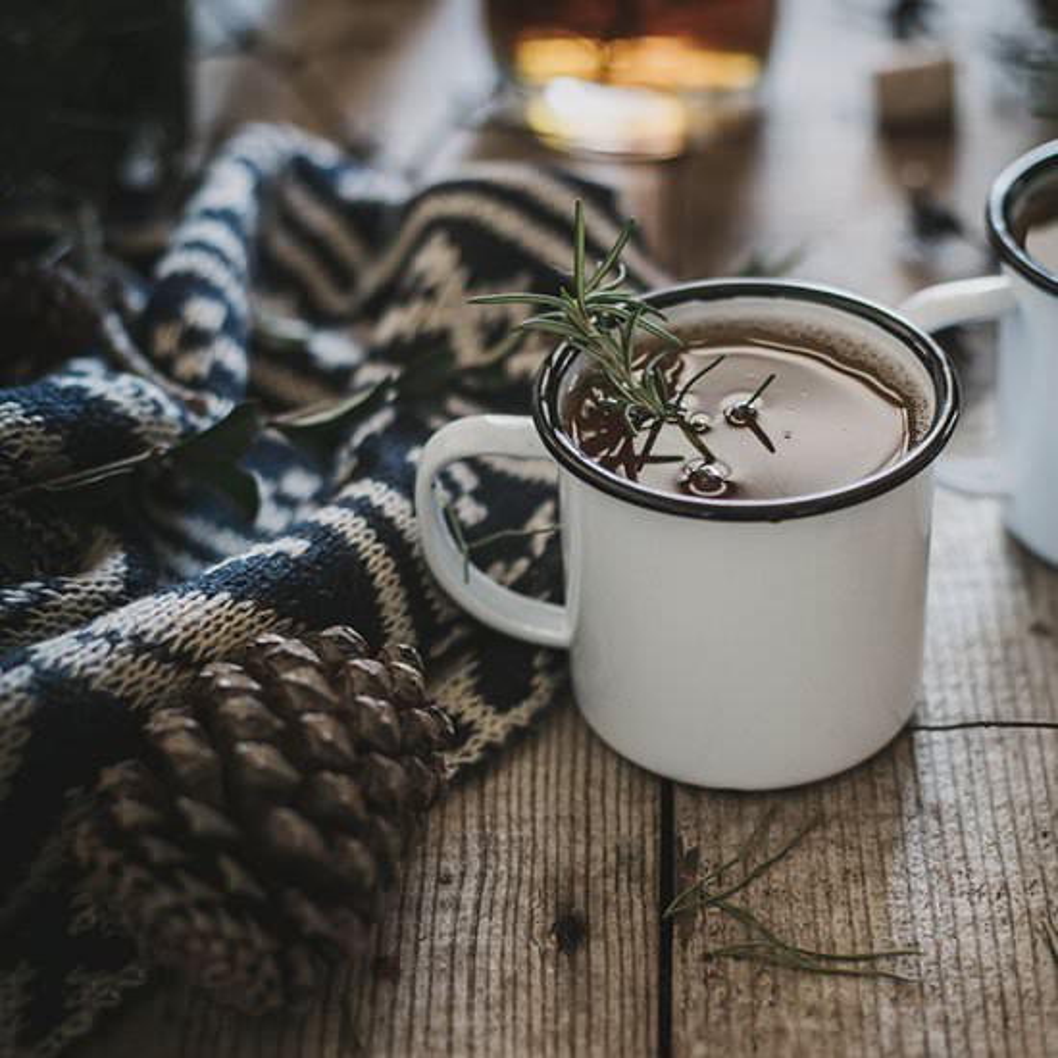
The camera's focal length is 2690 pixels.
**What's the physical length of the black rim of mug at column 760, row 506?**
0.089m

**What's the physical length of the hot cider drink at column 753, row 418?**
0.075m

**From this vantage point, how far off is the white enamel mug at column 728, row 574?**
0.551m

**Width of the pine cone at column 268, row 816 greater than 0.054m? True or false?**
True

